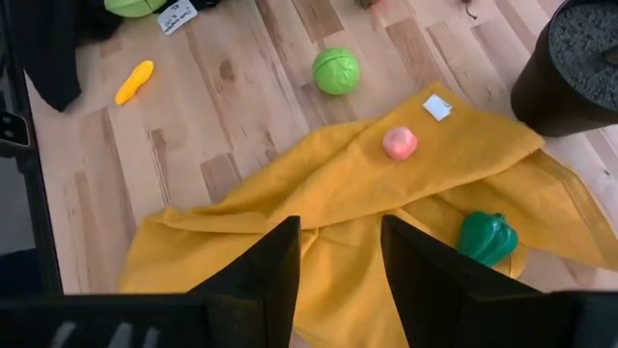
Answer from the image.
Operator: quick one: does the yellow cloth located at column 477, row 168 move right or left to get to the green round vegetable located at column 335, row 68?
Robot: Left
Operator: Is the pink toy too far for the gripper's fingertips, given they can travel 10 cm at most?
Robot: Yes
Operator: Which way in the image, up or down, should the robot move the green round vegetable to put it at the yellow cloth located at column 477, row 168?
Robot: Down
